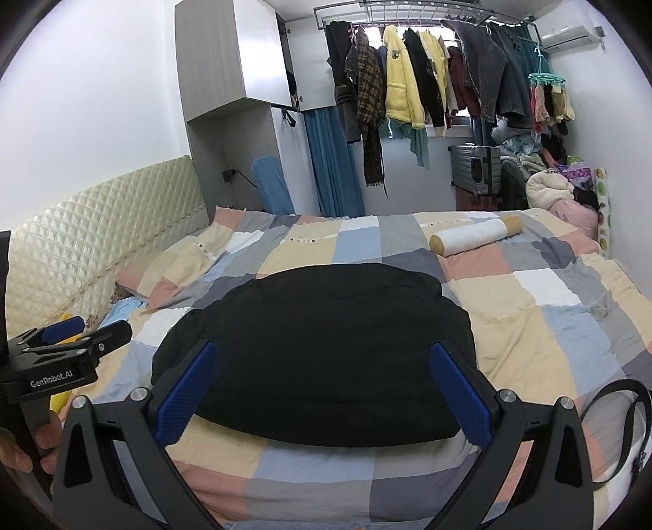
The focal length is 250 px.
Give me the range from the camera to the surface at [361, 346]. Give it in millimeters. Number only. 301
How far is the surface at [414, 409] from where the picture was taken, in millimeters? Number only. 239
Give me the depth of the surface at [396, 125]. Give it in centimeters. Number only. 171.0
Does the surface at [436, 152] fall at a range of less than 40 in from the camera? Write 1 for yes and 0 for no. 0
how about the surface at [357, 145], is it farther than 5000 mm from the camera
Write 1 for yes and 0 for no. 0
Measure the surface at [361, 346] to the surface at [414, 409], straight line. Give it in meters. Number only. 0.105
